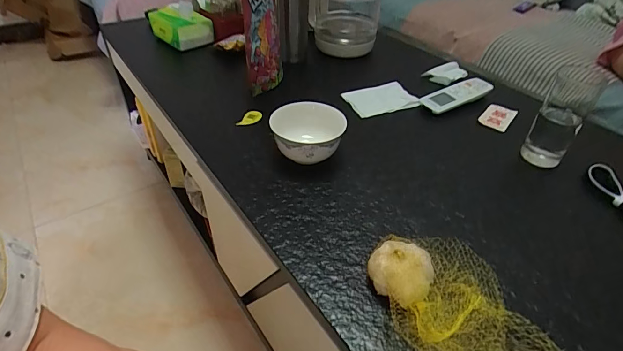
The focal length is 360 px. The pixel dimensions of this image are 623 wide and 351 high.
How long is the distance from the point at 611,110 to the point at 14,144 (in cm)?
179.3

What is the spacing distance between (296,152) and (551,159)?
1.317ft

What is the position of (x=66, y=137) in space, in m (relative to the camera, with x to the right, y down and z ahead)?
(-0.916, -0.141, 1.363)

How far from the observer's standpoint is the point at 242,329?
31.84 inches

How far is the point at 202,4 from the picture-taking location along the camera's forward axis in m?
0.844

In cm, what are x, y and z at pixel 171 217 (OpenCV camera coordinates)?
(-40.1, 12.0, 104.4)

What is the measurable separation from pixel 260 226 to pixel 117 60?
66.4cm

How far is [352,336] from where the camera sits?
352 mm

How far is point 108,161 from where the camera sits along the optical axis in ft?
4.017

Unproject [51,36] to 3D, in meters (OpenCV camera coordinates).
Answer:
(-1.184, -0.632, 1.656)

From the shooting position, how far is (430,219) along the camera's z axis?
0.477 m

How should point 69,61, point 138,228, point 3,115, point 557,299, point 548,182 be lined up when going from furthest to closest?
1. point 69,61
2. point 3,115
3. point 138,228
4. point 548,182
5. point 557,299

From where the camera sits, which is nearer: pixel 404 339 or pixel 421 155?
pixel 404 339

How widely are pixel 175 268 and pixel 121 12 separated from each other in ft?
2.636

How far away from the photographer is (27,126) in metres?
1.415

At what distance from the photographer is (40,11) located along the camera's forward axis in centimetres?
161.2

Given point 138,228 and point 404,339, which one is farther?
point 138,228

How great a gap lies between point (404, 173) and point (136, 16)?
0.966 meters

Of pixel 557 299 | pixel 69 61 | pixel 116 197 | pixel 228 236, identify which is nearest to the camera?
pixel 557 299

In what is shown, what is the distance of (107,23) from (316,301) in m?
1.213

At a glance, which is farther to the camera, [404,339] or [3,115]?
[3,115]

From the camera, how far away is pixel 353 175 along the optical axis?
0.536 metres

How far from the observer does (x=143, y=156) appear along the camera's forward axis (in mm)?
1219
